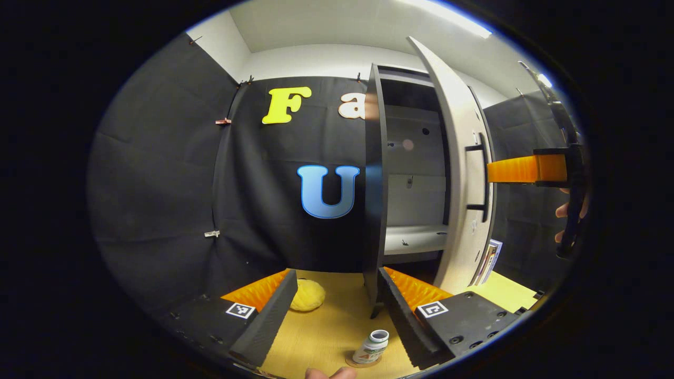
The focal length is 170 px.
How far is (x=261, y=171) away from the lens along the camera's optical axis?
810 mm

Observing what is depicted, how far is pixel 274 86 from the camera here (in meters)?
0.813

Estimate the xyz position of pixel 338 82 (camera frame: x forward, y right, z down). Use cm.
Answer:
(79.9, 1.3, -72.9)

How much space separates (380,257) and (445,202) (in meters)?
0.465

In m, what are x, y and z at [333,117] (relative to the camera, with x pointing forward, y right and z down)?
(0.794, -0.015, -0.440)

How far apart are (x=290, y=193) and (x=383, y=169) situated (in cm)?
54.0

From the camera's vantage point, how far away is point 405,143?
630 millimetres

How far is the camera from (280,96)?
0.815 metres

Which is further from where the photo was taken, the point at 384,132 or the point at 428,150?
the point at 428,150

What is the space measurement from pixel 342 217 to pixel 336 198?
103mm

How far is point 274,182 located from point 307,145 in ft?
0.878

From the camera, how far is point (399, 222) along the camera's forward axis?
64.6cm

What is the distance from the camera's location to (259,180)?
809mm

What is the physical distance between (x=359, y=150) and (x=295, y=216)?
18.89 inches

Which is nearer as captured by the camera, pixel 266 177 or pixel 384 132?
pixel 384 132

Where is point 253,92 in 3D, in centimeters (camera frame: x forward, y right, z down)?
(81.0, -53.5, -72.5)

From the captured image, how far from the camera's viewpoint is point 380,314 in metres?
0.403

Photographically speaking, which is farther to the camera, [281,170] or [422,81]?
[281,170]

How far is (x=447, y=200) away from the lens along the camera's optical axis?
610mm

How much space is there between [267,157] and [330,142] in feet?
1.128

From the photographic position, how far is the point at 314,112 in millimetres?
799
